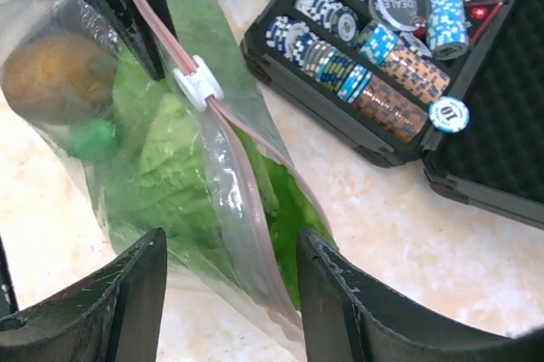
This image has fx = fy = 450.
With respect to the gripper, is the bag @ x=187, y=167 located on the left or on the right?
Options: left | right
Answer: left
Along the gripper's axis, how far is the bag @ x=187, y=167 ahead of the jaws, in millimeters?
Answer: 16 mm
